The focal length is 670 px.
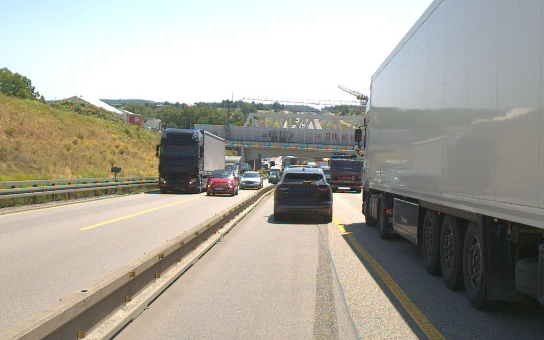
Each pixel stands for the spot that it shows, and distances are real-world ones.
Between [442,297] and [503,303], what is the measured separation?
1.51 m

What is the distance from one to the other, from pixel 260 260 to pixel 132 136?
70204 mm

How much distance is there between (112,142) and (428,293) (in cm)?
6341

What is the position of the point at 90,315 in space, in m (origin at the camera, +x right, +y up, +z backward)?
(-1.46, -1.12, -5.46)

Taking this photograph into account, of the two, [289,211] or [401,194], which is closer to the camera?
[401,194]

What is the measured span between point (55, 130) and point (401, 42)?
45375 millimetres

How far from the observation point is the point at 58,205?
2598 cm

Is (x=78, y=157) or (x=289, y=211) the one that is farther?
(x=78, y=157)

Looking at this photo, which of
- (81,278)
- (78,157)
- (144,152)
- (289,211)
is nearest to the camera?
(81,278)

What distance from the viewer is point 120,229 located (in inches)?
666

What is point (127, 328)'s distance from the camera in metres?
6.45

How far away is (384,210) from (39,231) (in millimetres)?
8256

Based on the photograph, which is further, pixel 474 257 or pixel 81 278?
pixel 81 278

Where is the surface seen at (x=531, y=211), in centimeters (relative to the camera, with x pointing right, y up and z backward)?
(225, -34, -569)

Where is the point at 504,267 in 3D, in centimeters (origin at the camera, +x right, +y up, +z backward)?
(235, -94, -664)

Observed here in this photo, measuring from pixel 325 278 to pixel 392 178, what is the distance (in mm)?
4952

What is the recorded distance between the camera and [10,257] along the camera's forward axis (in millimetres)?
11489

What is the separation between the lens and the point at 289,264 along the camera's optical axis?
36.3 feet

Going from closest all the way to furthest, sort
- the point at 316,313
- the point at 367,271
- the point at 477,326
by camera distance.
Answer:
the point at 477,326 → the point at 316,313 → the point at 367,271

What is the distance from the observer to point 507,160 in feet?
20.8

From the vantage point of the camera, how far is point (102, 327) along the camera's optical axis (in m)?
5.87

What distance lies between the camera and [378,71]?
1628 cm

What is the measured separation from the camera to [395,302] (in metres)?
7.86
